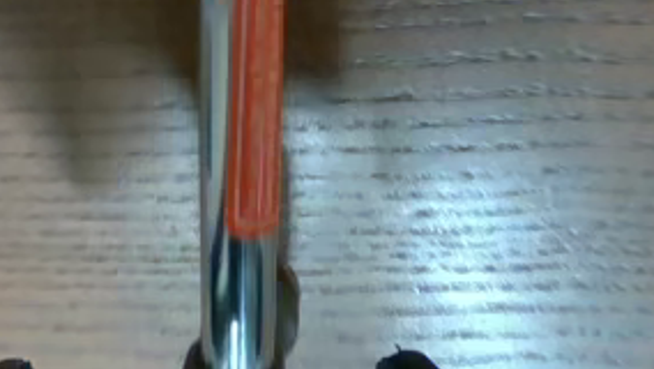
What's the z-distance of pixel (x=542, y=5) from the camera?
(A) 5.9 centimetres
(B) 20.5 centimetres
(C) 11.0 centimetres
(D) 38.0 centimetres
C
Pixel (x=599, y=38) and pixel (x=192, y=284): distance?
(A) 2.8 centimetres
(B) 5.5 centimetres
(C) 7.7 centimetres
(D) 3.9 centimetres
C
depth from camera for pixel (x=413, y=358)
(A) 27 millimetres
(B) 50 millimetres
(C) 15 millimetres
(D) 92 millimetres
D
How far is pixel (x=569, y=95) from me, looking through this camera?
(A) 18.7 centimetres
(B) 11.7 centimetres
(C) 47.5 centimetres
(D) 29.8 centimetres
B
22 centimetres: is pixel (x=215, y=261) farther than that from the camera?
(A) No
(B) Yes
A
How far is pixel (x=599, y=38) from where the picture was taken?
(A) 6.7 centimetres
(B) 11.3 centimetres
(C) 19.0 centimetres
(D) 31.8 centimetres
B
